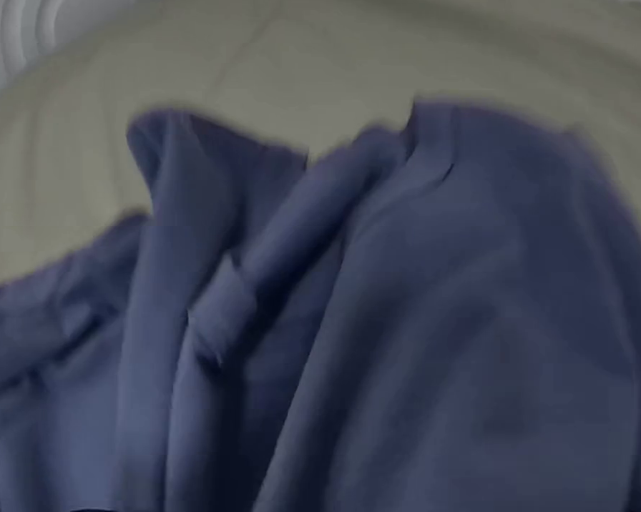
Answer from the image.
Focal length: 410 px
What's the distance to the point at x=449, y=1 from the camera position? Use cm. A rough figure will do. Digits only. 35
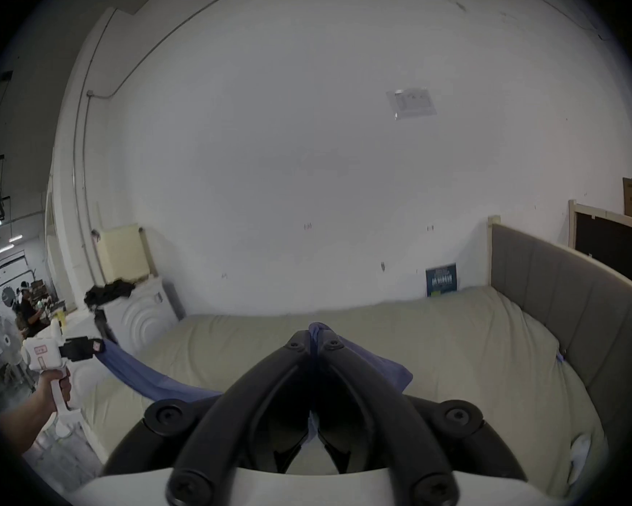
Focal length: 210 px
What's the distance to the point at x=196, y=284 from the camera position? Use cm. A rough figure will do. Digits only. 131
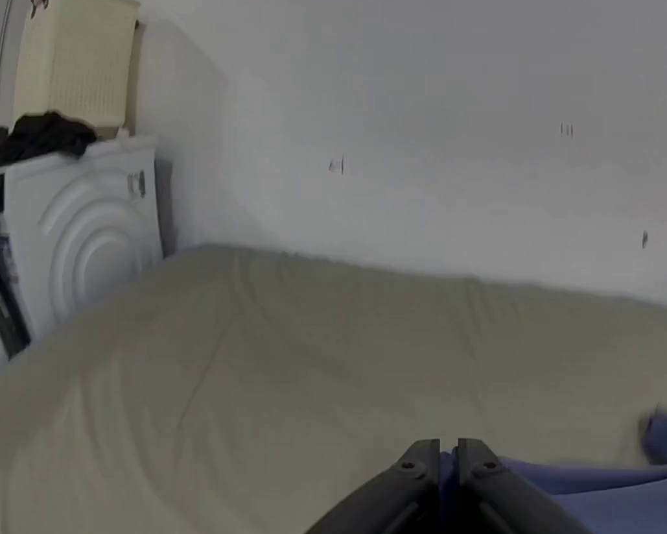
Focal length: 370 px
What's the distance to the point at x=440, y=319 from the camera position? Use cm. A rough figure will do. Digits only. 75
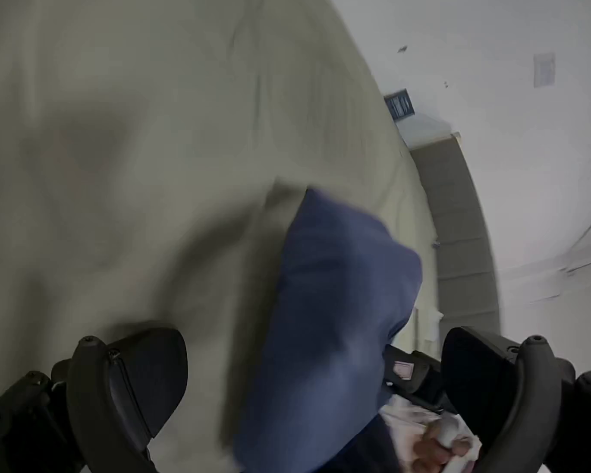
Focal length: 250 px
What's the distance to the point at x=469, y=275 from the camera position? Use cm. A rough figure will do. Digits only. 83
